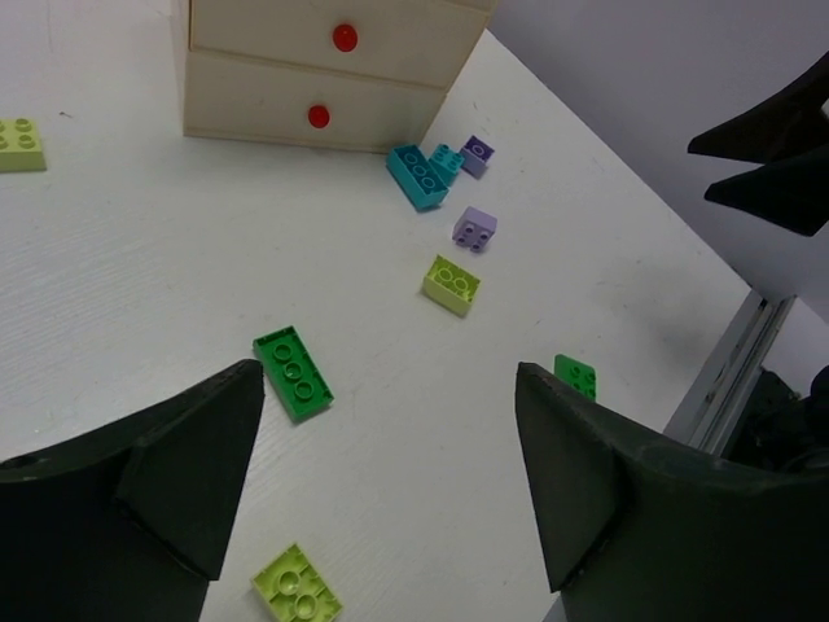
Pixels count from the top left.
1. For the lilac brick at (476, 226), the stationary target, which direction must the lime brick at (21, 148) be moved horizontally in the image?
right
2. in the frame, does the lime brick at (21, 148) sit left or right of the red knob at (343, 35)?
left
3. Does the width of the lilac brick at (476, 226) fall short of 0.7 inches? Return a boolean.
false
